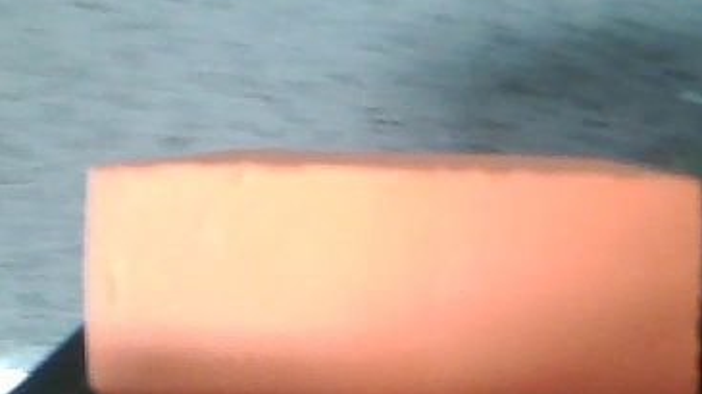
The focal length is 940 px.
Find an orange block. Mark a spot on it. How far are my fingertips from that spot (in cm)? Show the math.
Where the fingertips would meet: at (416, 343), depth ~ 11.7 cm
Orange block: at (366, 360), depth ~ 8.6 cm
Ahead = object depth - fingertip depth = 8.6 - 11.7 = -3.1 cm
Right of the fingertips ~ -0.5 cm
Down from the fingertips ~ -0.7 cm
Total distance = sqrt(ahead**2 + right**2 + down**2) = sqrt((-3.1)**2 + (-0.5)**2 + (-0.7)**2) = 3.2 cm
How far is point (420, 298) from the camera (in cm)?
8.7
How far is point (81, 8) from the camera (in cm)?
22.1
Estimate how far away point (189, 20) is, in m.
0.219
